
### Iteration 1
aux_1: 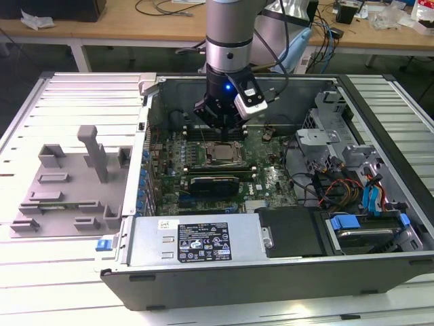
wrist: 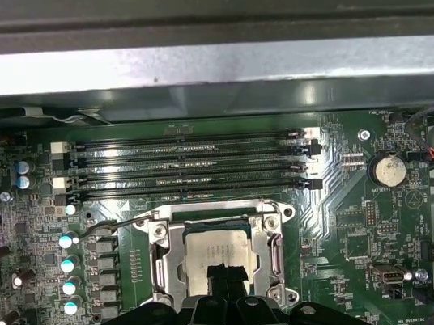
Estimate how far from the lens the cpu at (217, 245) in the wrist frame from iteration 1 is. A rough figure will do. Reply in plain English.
Maybe 20 cm.

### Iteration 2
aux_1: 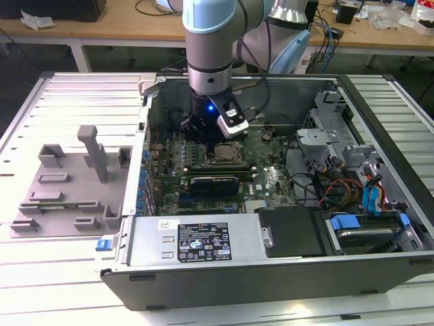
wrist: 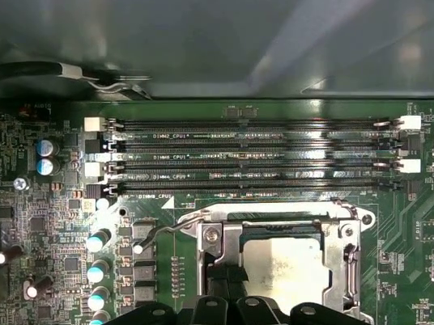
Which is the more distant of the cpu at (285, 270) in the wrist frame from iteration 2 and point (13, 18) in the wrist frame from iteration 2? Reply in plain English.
The cpu at (285, 270) in the wrist frame from iteration 2, by depth.
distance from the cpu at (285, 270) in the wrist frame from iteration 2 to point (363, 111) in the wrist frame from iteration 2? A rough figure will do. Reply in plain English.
~9 cm
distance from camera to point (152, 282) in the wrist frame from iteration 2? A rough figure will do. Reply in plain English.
That's 16 cm.
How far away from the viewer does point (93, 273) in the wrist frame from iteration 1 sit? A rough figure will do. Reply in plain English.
The depth is 20 cm.
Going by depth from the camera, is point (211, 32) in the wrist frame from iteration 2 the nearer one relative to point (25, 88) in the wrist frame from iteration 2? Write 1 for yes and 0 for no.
1
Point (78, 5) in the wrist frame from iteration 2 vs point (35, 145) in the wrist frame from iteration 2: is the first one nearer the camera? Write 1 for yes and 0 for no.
1
